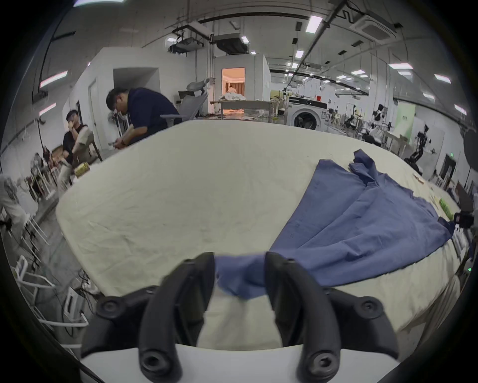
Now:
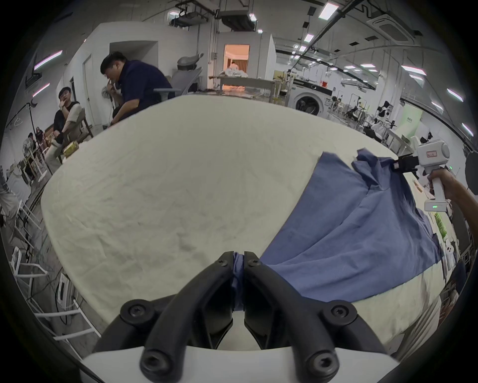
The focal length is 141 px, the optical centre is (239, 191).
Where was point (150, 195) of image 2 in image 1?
[172, 202]
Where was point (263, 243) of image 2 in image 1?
[274, 233]
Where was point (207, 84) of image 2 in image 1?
[208, 110]
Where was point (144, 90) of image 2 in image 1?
[151, 117]
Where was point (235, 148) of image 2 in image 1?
[242, 163]
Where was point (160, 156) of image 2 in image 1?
[177, 172]
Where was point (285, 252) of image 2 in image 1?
[293, 239]
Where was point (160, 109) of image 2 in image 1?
[168, 134]
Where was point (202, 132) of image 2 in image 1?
[211, 151]
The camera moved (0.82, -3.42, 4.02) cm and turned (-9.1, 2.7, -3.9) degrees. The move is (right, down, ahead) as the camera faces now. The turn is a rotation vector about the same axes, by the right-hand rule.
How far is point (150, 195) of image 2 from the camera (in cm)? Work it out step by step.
Match in image 1: (172, 202)
Lens distortion: too large to triangulate
Depth ≈ 20.8 cm
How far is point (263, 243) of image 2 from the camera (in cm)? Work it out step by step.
Match in image 1: (274, 233)
Lens distortion: small
With the camera's turn undone = (274, 233) rotated by (9.1, -2.7, 3.9) degrees = (264, 211)
Disparity in y = 211 - 243 = -32 px
Pixels from centre = 211 - 191 = 20 px
Depth = (focal length · move down - pixels from centre · move ahead) / disparity = (141 · (-3.42) - 20 · 4.02) / (-32) = (-482.22 - 80.4) / (-32) = -562.62 / (-32) = 17.6 cm
